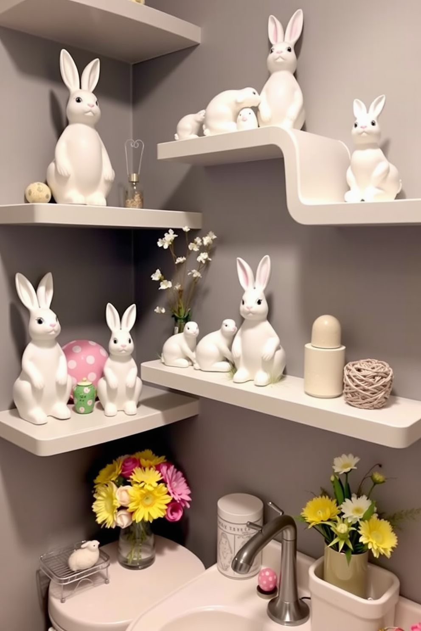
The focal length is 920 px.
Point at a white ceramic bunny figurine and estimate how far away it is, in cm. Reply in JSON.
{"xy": [81, 142], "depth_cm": 154.9}
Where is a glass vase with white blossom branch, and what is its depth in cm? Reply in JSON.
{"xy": [183, 274], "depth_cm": 171.8}
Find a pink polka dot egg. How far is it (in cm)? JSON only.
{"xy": [85, 360], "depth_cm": 165.8}
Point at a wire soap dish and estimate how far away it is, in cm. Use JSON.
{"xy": [66, 574], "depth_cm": 163.1}
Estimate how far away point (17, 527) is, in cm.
165.0
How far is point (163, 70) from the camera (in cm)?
171.6
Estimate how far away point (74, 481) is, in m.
1.736
